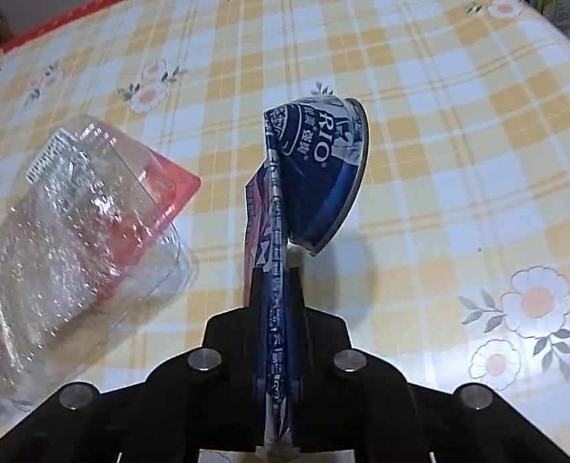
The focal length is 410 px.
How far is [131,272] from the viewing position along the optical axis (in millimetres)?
219

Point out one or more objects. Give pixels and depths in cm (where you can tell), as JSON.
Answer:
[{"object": "table", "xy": [509, 143], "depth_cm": 22.4}, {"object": "crushed can", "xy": [320, 177]}]

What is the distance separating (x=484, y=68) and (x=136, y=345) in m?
0.296

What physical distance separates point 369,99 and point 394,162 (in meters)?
0.057

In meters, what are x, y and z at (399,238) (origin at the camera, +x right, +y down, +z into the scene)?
(0.064, 0.005, 0.227)

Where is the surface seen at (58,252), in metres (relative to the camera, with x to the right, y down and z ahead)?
(-0.130, 0.016, 0.213)

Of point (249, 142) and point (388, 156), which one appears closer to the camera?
point (388, 156)

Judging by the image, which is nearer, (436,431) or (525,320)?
(436,431)

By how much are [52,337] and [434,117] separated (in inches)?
10.90

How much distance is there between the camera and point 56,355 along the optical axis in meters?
0.220

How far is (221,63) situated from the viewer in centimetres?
33.4

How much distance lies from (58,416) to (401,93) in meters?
0.276

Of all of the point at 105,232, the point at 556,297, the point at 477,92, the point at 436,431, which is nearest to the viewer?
the point at 436,431

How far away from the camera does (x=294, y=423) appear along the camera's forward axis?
0.072 metres

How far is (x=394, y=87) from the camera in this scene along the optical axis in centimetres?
27.5

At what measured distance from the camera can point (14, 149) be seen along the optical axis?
0.364 m

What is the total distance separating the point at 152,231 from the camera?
0.766 feet

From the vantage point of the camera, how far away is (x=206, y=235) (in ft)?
0.851
